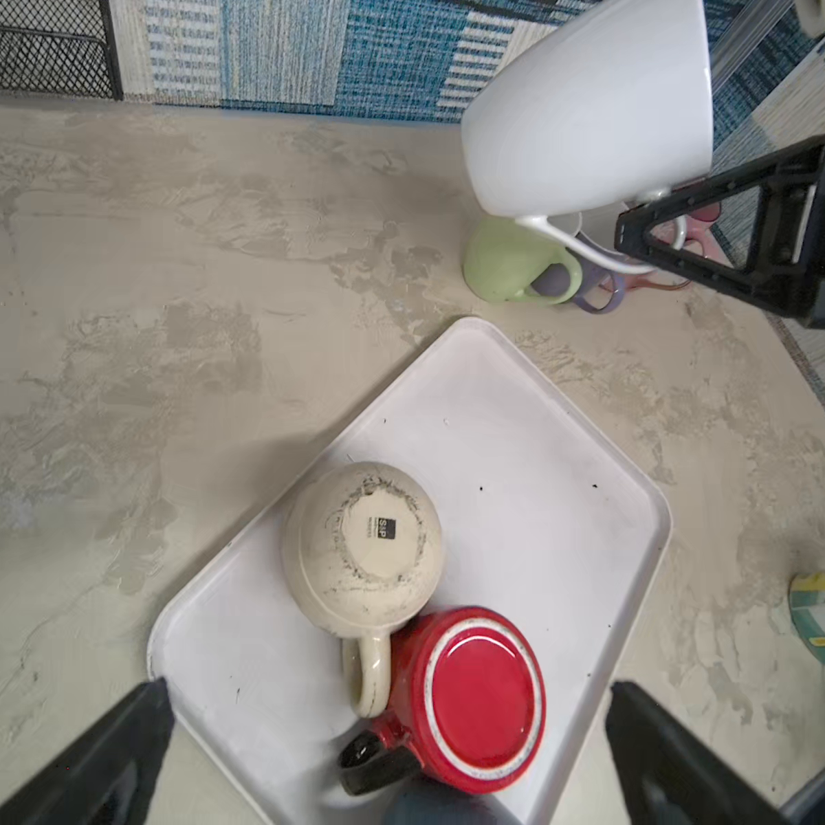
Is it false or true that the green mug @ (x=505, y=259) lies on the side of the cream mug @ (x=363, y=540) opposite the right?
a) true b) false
b) false
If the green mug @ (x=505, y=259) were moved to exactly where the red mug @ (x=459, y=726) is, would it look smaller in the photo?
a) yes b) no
b) no
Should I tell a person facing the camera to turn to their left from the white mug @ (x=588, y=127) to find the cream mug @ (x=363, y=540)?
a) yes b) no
b) no
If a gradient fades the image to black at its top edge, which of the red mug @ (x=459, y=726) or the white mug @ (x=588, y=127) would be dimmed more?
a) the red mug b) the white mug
b) the white mug
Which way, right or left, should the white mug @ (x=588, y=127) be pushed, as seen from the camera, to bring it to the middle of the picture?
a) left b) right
a) left
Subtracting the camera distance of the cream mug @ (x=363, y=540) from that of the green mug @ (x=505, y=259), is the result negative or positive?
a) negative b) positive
b) positive
